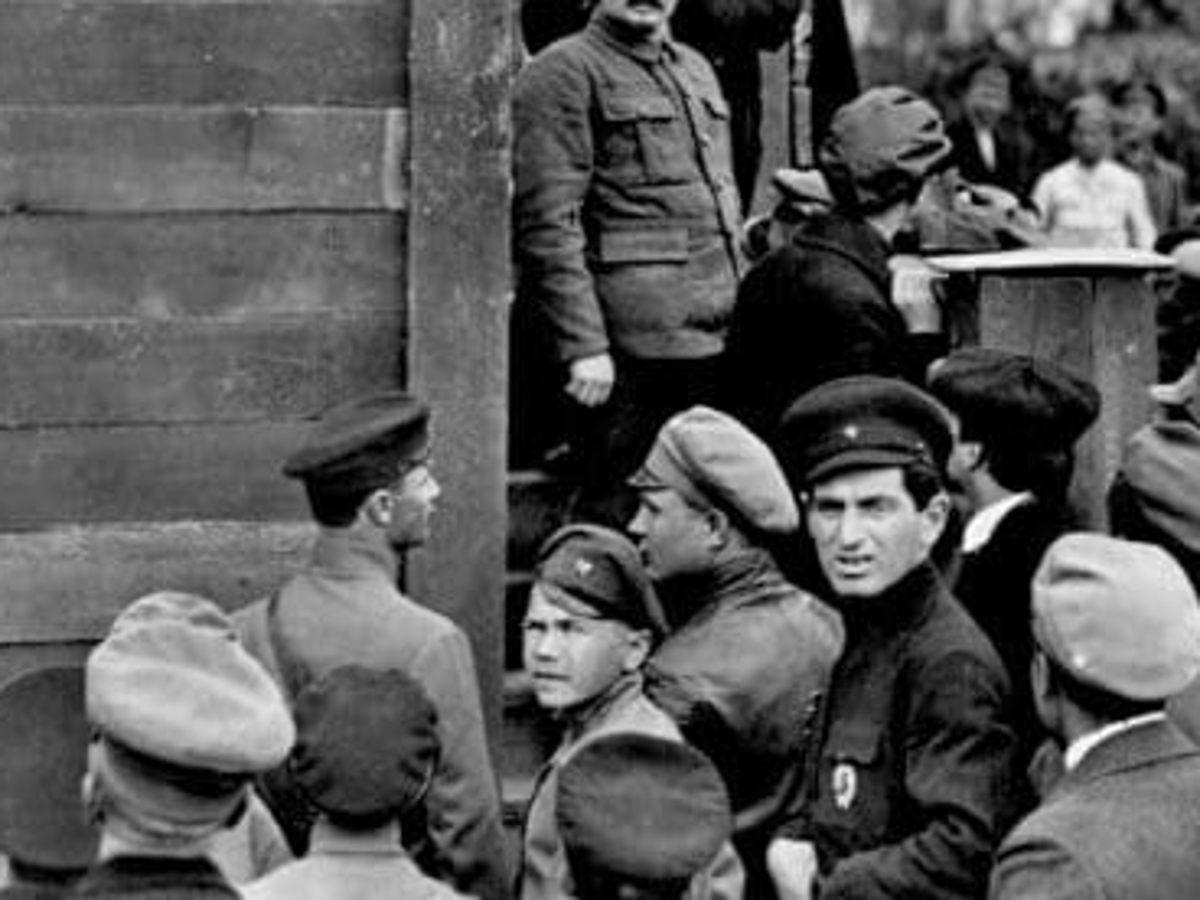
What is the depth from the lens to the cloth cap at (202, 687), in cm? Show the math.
Edges: (83, 704), (290, 704)
True size across the line of sight ≈ 28.0 cm
Apparent size = 290 − 83 = 207 px
Focal length ≈ 3320 px
Depth = focal length × true size / apparent size = 3320 × 28.0 / 207 = 449.1 cm
